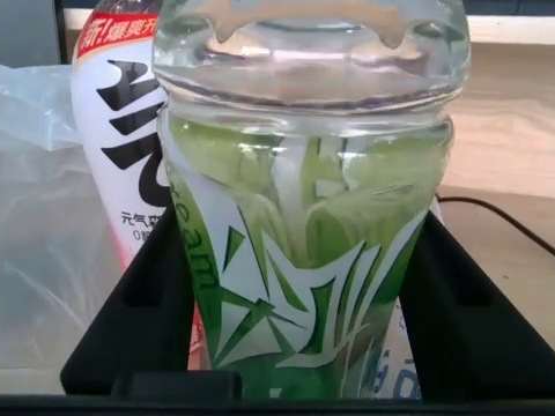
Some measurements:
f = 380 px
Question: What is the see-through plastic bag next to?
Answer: It is next to the white and red bottle with large black characters on it.

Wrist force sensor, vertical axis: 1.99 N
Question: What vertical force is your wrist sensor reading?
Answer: My wrist sensor reads a vertical force of 1.99 N.

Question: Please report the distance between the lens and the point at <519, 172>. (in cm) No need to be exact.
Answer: Close to 41 cm.

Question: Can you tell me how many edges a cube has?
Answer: A cube has 12 edges.

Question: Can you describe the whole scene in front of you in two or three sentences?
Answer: A clear container with a green and white design fills the middle of my view, between two black gripper fingers. Behind it on the left are a white and red bottle with black Chinese characters and a see-through plastic bag. On the right there is a pale wood-coloured surface with a thin dark cable running across it.

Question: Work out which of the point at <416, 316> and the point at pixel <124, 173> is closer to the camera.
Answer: the point at <416, 316>

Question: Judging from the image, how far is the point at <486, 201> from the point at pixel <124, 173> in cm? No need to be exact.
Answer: Roughly 38 cm in a straight line.

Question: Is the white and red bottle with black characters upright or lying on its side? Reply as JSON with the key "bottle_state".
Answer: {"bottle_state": "upright"}

